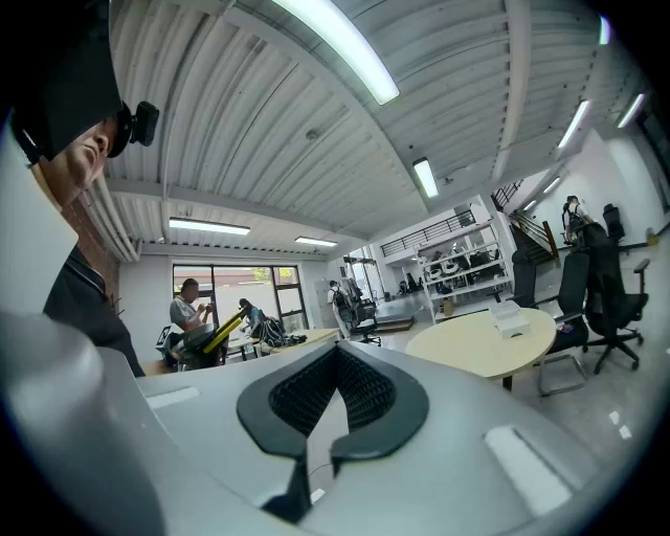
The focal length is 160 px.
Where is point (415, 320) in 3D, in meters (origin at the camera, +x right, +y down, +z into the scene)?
(2.195, 1.573, 3.990)

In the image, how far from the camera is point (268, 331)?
192.1 cm

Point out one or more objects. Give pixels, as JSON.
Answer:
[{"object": "box", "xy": [510, 318]}]

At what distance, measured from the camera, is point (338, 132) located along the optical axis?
1445 mm

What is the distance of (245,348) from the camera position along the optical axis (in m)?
3.091

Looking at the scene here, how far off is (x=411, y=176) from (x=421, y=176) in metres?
0.638

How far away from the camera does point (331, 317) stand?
15.774 feet

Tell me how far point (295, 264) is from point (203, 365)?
504.6 cm

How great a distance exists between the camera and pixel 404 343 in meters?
2.821

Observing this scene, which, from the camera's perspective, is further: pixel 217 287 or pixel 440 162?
pixel 217 287

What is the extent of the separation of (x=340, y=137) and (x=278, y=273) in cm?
410.1

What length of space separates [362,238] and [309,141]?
11.119 feet

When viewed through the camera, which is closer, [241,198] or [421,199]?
[241,198]

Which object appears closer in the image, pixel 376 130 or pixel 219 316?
pixel 376 130

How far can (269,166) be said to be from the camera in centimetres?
168.9

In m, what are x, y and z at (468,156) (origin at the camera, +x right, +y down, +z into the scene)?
(2.347, -1.916, 1.976)

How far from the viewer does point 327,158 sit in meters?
1.790

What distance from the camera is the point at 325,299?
485.4 centimetres
